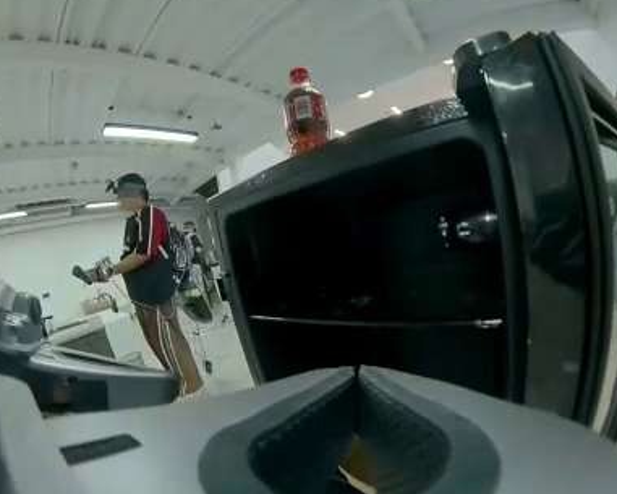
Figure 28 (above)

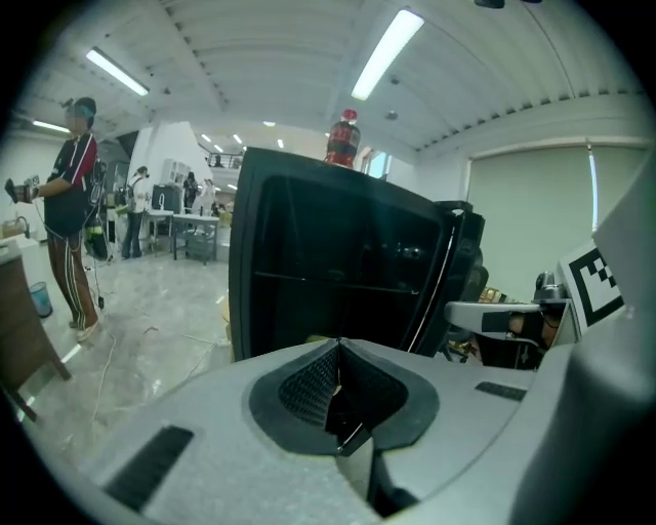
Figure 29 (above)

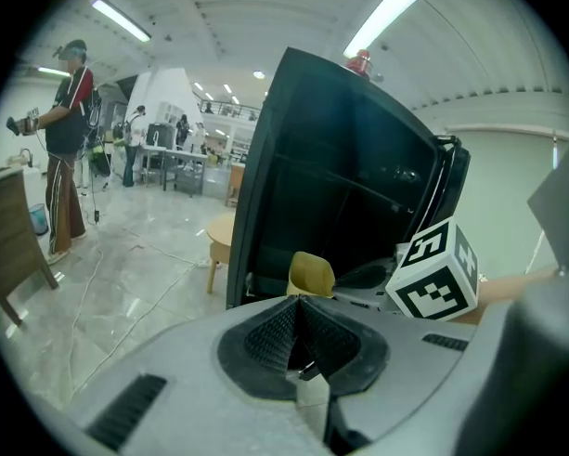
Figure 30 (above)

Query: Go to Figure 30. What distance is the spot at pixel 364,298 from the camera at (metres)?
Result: 0.16
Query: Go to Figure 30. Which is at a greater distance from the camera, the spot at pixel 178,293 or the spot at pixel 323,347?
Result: spot at pixel 178,293
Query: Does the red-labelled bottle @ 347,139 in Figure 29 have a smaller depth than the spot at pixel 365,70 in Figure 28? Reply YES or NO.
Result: YES.
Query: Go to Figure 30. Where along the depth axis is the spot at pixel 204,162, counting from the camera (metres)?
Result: 2.29
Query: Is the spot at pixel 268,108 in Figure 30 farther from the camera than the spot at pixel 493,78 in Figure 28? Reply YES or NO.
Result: YES.
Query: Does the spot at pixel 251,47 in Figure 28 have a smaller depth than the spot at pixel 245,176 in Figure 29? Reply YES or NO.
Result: NO.
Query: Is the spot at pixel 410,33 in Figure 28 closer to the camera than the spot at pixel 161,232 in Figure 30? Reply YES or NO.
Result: NO.
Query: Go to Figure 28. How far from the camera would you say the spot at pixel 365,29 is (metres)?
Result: 1.88
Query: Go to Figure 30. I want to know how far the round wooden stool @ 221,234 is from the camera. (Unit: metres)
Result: 0.76
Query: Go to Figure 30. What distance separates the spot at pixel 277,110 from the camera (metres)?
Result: 0.16
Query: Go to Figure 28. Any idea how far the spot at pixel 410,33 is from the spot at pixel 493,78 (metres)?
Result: 2.62
